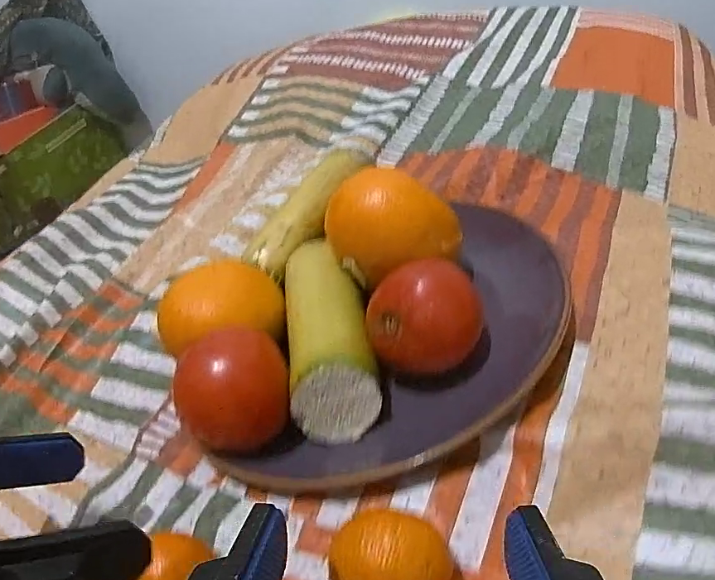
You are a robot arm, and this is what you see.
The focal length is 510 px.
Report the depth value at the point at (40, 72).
127.2 cm.

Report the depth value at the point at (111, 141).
152.9 cm.

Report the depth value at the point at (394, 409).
19.9 cm.

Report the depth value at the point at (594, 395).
17.8 cm.

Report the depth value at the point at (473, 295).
20.0 cm.

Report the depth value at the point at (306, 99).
47.8 cm.

